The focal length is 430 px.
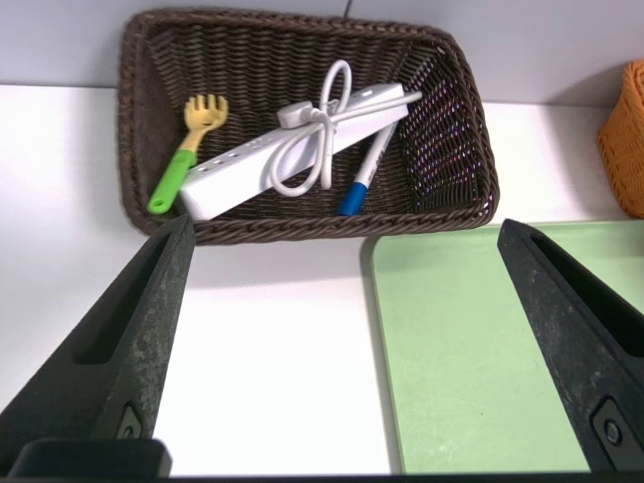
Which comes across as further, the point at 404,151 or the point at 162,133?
the point at 404,151

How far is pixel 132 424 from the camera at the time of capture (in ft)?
0.253

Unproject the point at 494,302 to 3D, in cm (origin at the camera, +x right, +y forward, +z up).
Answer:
(17.5, 43.9, -6.2)

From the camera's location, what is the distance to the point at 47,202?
385 millimetres

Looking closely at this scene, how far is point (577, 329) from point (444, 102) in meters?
0.367

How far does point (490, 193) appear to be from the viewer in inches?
14.45

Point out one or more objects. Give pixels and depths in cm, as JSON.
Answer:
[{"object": "pasta spoon", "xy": [184, 157], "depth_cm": 34.2}, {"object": "power strip", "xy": [235, 171], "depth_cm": 33.9}, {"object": "marker", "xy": [367, 171], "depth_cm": 43.0}]

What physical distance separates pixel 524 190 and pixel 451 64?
0.182 m

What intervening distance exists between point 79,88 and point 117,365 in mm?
451

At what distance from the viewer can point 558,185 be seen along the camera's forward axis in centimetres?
51.4

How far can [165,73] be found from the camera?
1.261 ft

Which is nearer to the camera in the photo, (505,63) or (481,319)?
(481,319)

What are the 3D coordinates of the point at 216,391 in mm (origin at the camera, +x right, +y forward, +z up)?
(-88, 357, -125)

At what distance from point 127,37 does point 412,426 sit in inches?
15.80

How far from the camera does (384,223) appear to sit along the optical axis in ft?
1.105

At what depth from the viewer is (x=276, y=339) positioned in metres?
0.383

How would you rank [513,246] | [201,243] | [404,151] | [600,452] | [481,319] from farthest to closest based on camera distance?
[404,151], [481,319], [201,243], [513,246], [600,452]

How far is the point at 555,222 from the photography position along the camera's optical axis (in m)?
0.489
